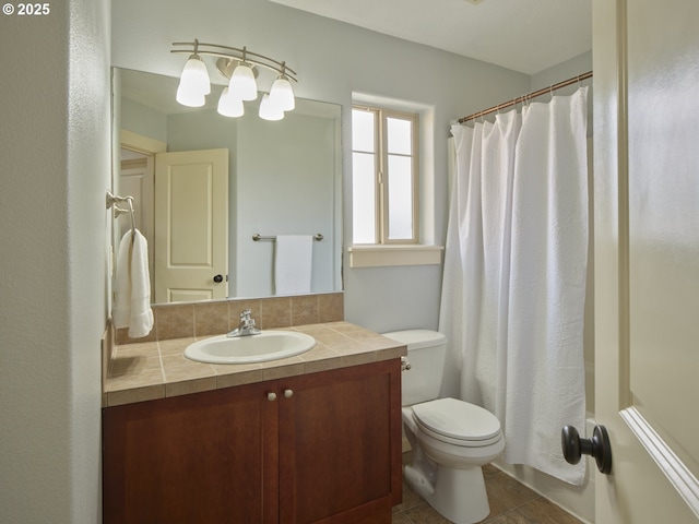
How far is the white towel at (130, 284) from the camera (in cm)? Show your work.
Endpoints: (128, 231), (136, 338)
Physical size: about 38.0 cm
Size in the image = sqrt((136 - 128)^2 + (338 - 231)^2) = 107 px
Focal length: about 370 px
Depth = focal length * physical size / size in the image = 370 * 38.0 / 107 = 131.4 cm
